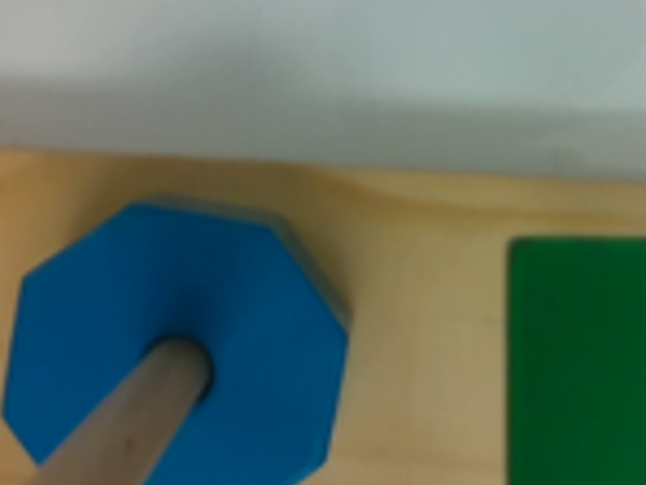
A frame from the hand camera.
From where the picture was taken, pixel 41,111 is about 33.5 cm away.
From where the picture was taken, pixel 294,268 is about 28.7 cm away.
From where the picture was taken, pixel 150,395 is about 24.4 cm away.
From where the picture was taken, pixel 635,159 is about 32.5 cm away.
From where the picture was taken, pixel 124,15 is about 33.2 cm away.
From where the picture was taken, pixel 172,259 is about 28.6 cm away.
